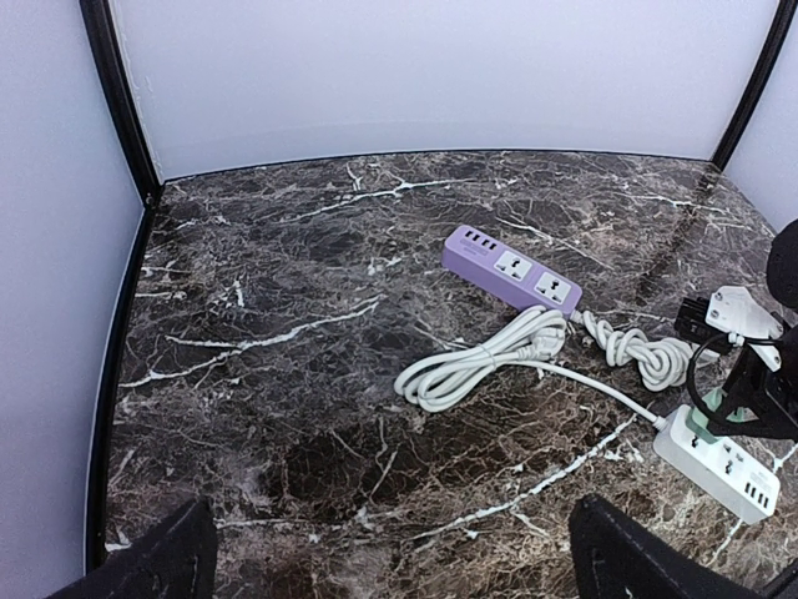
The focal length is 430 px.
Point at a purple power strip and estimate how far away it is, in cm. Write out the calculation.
Position in the image: (480, 258)
Endpoints: (446, 239), (571, 310)
Apparent span = √((571 - 446)² + (310 - 239)²) = 144 px
Physical span ≈ 15.6 cm
Depth = focal length × physical span / apparent span = 430 × 15.6 / 144 = 46.6 cm
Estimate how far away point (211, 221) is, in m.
0.520
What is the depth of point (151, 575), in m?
0.060
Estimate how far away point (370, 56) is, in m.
0.534
